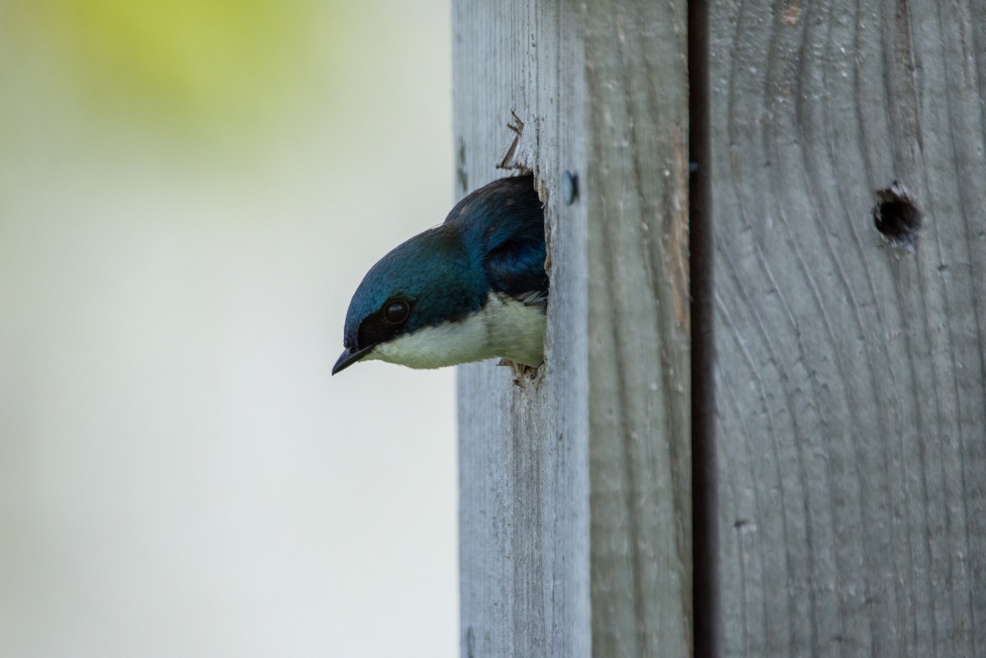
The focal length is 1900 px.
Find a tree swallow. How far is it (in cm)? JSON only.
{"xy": [458, 288], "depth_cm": 43.1}
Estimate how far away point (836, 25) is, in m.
0.34
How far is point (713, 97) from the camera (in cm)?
34.0
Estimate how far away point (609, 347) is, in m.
0.34
